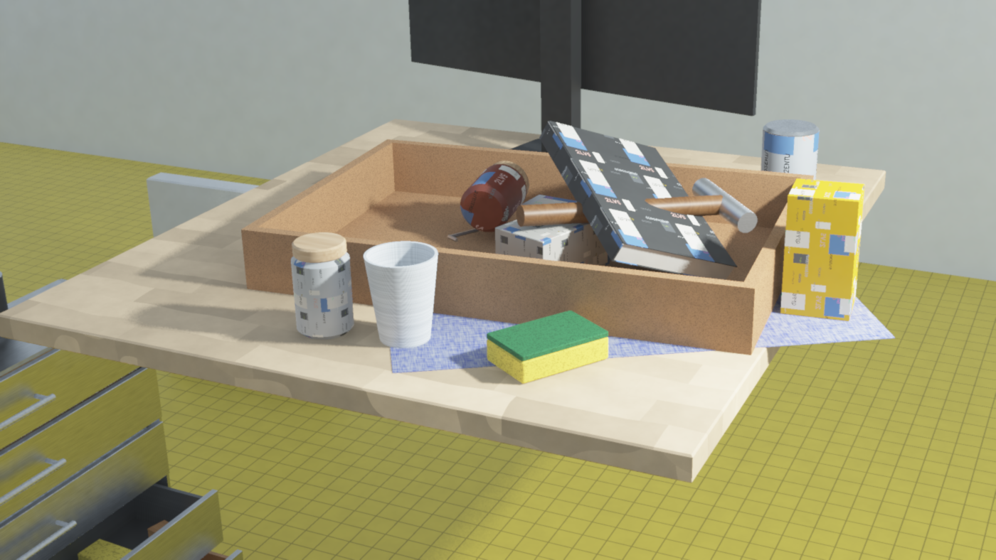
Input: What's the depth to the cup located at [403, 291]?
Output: 1.38 metres.
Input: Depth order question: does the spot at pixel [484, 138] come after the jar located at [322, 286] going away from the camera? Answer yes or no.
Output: Yes.
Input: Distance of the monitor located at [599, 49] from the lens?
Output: 1.90 metres.
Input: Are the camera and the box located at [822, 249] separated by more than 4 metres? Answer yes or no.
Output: No.
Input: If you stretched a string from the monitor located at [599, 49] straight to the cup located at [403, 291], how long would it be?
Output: 0.67 metres.
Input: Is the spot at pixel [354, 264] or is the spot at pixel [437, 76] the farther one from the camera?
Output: The spot at pixel [437, 76].
